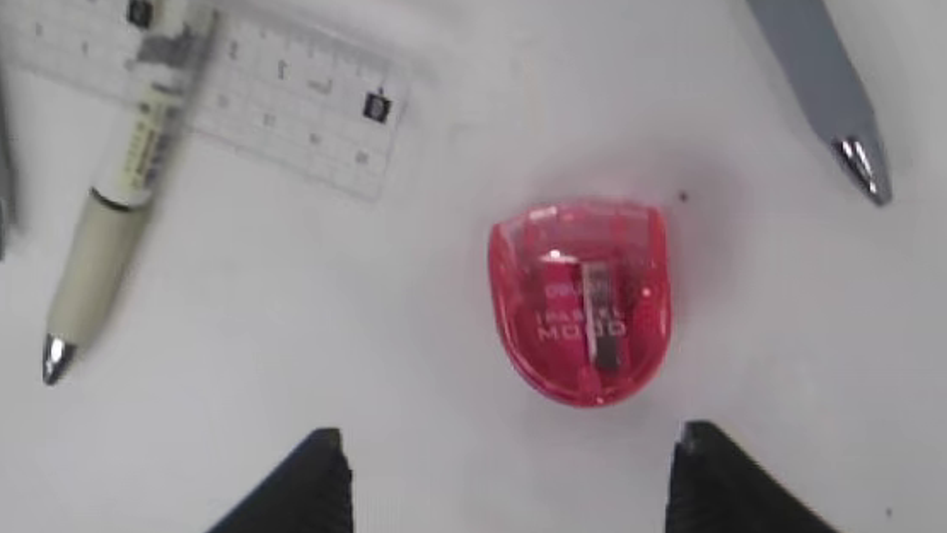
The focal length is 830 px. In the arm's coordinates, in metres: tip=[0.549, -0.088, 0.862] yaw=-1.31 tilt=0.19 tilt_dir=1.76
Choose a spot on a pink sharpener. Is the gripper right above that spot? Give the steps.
Pink sharpener: pixel (582, 301)
Going straight down, the gripper lands at: (550, 295)
Gap right in the picture ≈ 0.006 m
Gap up in the picture ≈ -0.001 m
Picture right, in the arm's axes = (cos(yaw), sin(yaw)) = (cos(-1.31), sin(-1.31)) = (0.258, -0.966)
Picture up, in the arm's axes = (-sin(yaw), cos(yaw)) = (0.966, 0.258)
Move = gap right × picture right + gap up × picture up = 0.006 × (0.258, -0.966) + (-0.001) × (0.966, 0.258) = (0.001, -0.006) m
Goal = tip + move = (0.549, -0.088) + (0.001, -0.006) = (0.550, -0.094) m
Length of the move = √(0.001² + (-0.006)²) = 0.006 m
Lined up (within 0.02 m)? 0.006 < 0.02, so yes
